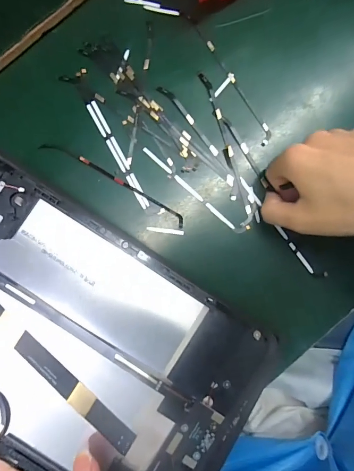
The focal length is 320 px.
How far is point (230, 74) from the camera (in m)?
0.285
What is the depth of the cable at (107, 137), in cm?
28.0
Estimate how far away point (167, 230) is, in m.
0.275
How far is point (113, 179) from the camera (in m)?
0.276
